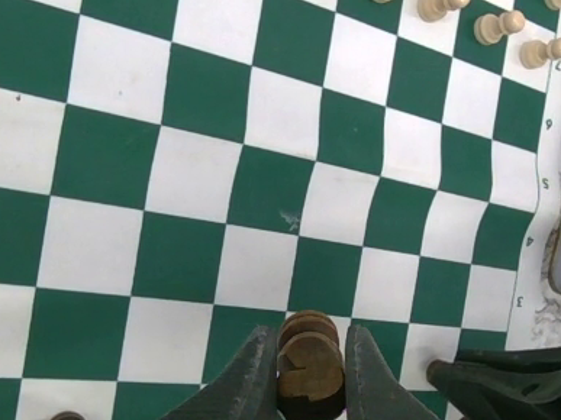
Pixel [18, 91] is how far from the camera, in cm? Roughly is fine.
25

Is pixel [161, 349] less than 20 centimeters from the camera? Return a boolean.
False

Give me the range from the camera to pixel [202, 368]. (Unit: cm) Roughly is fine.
28

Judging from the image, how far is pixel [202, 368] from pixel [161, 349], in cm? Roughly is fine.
2

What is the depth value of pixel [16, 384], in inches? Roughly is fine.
10

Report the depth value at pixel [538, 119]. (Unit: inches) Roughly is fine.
14

